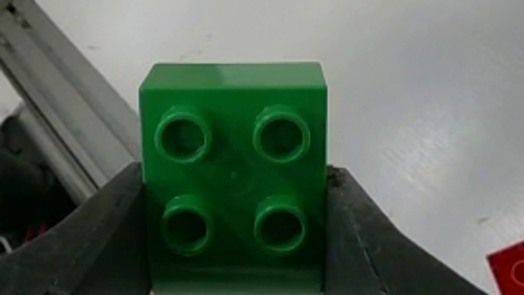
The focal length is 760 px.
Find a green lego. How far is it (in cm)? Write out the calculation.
Pixel: (235, 134)
Opposite edges: (145, 181), (324, 181)
Span in pixels = 324 - 145 = 179 px
Physical span: about 3.1 cm
Depth = focal length * physical span / span in pixels = 760 * 3.1 / 179 = 13.2 cm
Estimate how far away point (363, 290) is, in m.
0.086
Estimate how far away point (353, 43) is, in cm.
54.5
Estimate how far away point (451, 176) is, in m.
0.462
